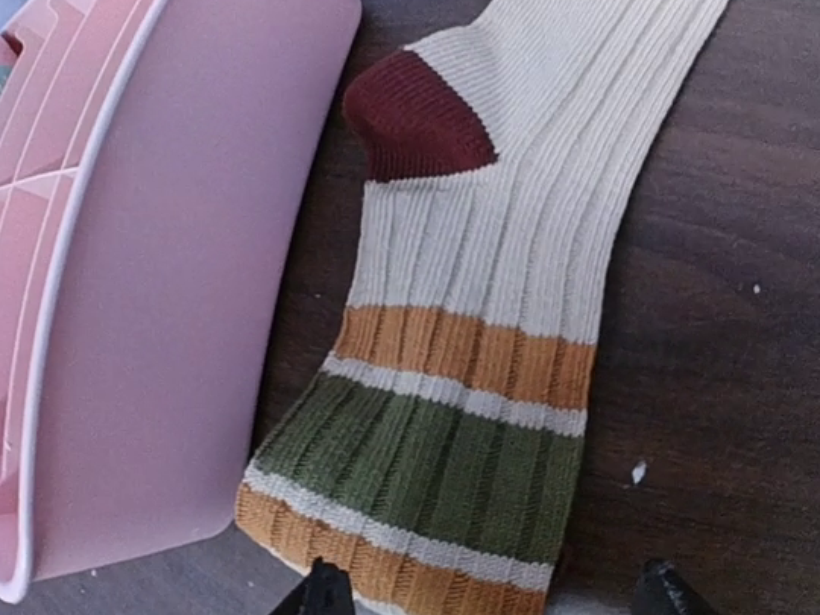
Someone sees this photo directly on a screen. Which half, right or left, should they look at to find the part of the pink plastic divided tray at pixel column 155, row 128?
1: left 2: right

1

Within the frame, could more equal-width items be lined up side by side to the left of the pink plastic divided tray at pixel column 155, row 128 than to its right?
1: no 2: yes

1

